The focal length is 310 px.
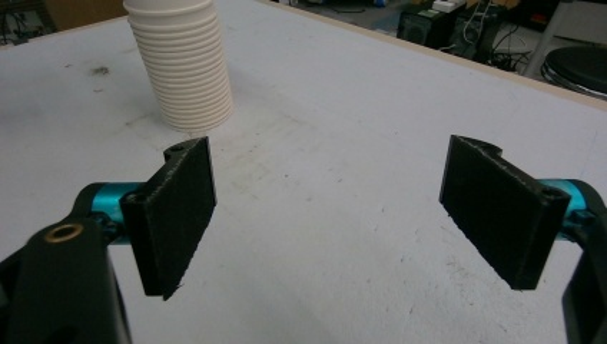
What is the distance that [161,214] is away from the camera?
76mm

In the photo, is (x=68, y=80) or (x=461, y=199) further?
(x=68, y=80)

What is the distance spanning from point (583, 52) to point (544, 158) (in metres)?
0.859

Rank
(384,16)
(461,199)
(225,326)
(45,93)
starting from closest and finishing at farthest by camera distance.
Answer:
(461,199) < (225,326) < (45,93) < (384,16)

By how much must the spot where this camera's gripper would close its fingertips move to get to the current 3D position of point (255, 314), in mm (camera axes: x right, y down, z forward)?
(-36, 73, 65)

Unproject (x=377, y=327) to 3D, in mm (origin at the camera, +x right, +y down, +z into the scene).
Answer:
(41, 86, 171)

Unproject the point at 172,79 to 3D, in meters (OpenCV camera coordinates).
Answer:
(-0.111, -0.080, 0.266)

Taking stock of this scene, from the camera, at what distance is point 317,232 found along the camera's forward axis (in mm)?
217

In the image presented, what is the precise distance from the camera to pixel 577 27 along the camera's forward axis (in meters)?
1.390

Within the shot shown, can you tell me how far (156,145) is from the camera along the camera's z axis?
0.287 m

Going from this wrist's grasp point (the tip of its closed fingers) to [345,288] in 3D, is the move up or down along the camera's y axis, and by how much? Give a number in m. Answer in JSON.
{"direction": "down", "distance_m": 0.062}

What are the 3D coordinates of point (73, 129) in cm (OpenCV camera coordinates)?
(-22.7, -4.3, 30.6)

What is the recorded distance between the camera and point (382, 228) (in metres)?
0.219

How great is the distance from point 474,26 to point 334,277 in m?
1.669

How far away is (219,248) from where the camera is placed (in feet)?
0.685

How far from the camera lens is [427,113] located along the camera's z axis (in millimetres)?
322

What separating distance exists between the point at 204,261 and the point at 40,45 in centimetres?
47.6

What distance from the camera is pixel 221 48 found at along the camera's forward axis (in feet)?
0.922

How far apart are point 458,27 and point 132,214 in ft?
5.872

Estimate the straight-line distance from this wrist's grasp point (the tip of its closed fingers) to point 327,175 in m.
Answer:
0.147

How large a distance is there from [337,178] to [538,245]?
185 millimetres

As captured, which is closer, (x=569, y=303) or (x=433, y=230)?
(x=569, y=303)

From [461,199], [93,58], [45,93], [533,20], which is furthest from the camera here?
[533,20]

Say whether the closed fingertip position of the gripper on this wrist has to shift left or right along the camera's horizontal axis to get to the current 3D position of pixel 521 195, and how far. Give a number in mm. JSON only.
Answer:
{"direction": "right", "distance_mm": 45}

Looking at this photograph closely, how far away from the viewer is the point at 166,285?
0.256 ft

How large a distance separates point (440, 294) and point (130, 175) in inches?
9.78
